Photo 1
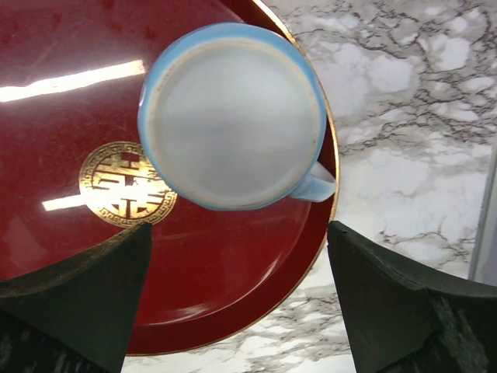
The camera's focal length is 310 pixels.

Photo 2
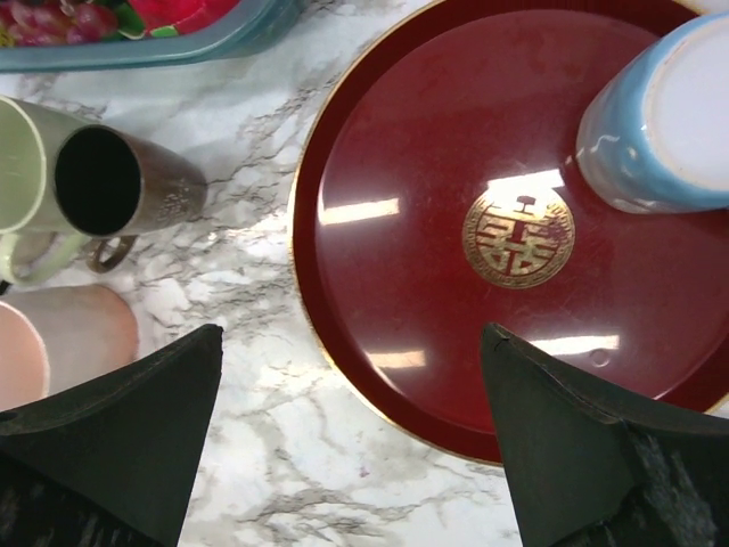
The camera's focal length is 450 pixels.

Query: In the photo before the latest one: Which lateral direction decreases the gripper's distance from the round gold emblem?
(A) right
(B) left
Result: B
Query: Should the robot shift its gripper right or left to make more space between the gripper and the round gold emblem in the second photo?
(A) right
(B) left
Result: B
